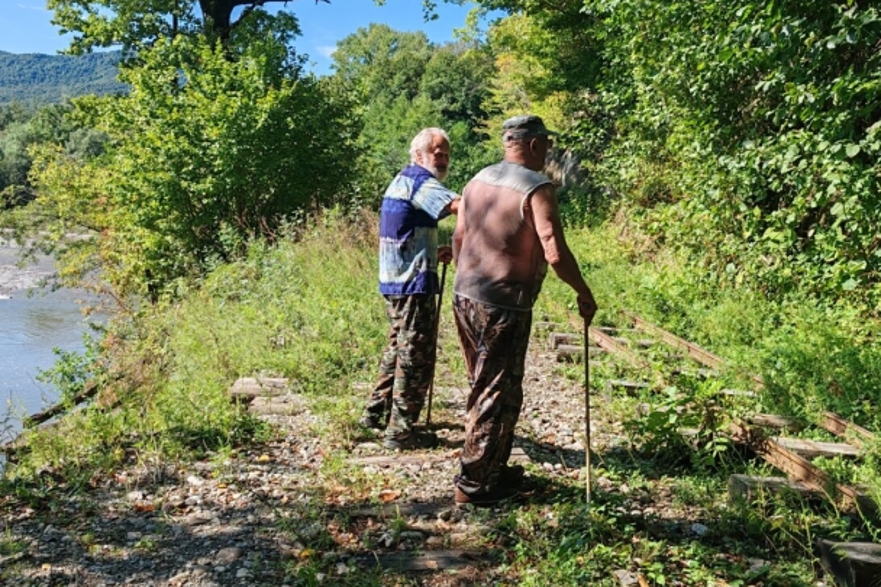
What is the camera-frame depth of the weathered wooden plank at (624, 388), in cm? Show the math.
Edge pixels: (605, 385), (648, 391)
Physical size parallel to the image plane ≈ 38.2 cm
Size in the image = √((648 − 605)² + (391 − 385)²) = 43 px
Focal length ≈ 680 px
Distance = focal length × physical size / size in the image = 680 × 38.2 / 43 = 604.1 cm
